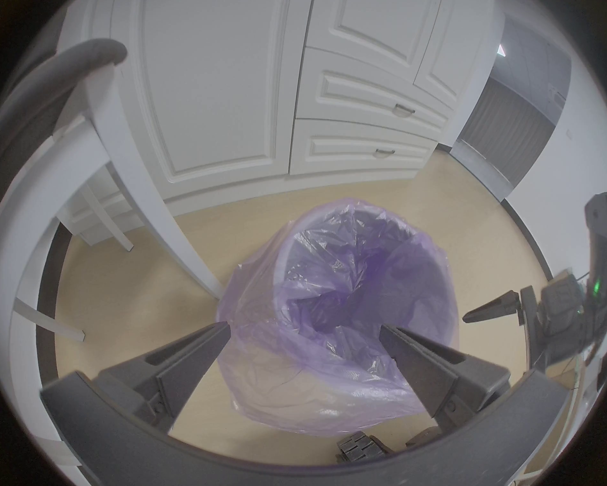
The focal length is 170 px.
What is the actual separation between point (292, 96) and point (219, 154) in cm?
23.6

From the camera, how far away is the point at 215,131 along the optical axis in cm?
32.1

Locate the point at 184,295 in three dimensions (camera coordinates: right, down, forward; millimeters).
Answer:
(-287, 126, 339)

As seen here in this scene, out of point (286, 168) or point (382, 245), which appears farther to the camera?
point (286, 168)

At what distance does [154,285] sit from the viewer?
0.34 m

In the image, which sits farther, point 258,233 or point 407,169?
point 407,169

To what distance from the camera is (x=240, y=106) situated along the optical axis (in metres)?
0.30

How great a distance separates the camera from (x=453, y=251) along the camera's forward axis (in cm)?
55.5

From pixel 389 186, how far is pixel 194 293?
0.88m

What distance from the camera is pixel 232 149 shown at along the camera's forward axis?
0.38 m

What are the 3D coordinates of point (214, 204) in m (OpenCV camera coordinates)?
(-0.294, -0.127, 0.506)

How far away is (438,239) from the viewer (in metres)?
0.58

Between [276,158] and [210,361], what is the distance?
49.8 cm

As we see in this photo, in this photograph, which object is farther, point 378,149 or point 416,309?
point 378,149

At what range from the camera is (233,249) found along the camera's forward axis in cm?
43.4

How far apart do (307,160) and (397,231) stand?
39.3 cm

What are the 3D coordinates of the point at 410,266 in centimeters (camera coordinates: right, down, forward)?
(15.4, 3.3, 21.3)

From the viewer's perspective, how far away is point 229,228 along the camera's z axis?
472mm

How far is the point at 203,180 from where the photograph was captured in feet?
1.34

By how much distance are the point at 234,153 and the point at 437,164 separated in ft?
5.56

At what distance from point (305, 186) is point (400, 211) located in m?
0.41

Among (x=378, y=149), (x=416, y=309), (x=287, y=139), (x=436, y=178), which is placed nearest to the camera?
(x=416, y=309)

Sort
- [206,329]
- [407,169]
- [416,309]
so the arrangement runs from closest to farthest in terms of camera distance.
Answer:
1. [206,329]
2. [416,309]
3. [407,169]
